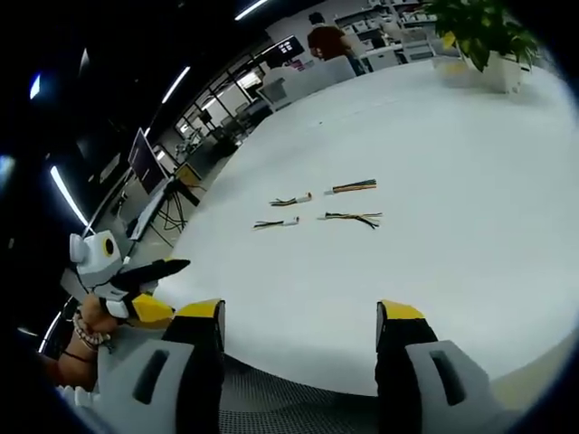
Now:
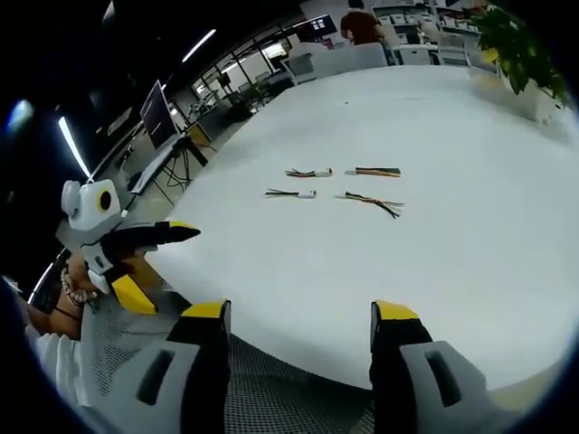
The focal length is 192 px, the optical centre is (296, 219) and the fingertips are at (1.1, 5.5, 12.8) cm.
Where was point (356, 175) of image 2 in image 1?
[334, 194]
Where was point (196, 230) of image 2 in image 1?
[187, 260]
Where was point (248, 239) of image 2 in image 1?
[242, 271]
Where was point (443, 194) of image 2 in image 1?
[421, 194]
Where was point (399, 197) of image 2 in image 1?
[377, 209]
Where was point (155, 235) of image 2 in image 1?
[154, 273]
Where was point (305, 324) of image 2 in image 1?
[307, 340]
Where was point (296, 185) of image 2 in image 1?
[280, 214]
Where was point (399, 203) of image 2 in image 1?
[377, 214]
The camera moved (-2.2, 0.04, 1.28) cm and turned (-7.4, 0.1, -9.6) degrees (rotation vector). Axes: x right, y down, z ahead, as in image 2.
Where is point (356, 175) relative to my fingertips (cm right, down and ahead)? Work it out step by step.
Same point in image 1: (334, 194)
Lens distortion: too large to triangulate
Estimated depth ≈ 26.9 cm
Right of the camera ≈ 9.0 cm
Down from the camera ≈ -6.6 cm
Offset = (right, down, depth) − fingertips = (9.0, -6.6, 26.9) − (1.1, 5.5, 12.8) = (7.9, -12.1, 14.1) cm
Would closing now pinch that exact spot? no
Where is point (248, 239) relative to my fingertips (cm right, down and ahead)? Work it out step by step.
Same point in image 1: (242, 271)
Lens distortion: too large to triangulate
Estimated depth ≈ 28.4 cm
Right of the camera ≈ -7.3 cm
Down from the camera ≈ 3.0 cm
Offset = (right, down, depth) − fingertips = (-7.3, 3.0, 28.4) − (1.1, 5.5, 12.8) = (-8.4, -2.5, 15.6) cm
Would closing now pinch that exact spot? no
